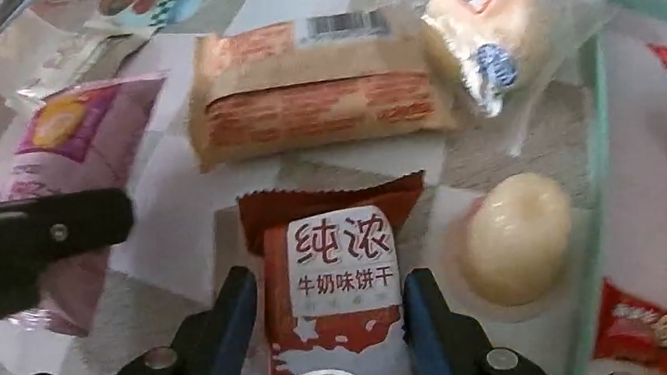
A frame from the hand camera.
Reading this photo right to left, which comes first, the brown milk biscuit packet located at (330, 79) or the pink pack? Return JSON. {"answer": "the brown milk biscuit packet"}
To approach the pink pack from the side facing the brown milk biscuit packet located at (330, 79), do I come in from the right or left, in the camera view? Return JSON. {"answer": "right"}
Using top-left origin pixel coordinates, which of the brown milk biscuit packet located at (330, 79) or the pink pack has the minimum vertical coordinate? Return JSON. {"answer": "the brown milk biscuit packet"}
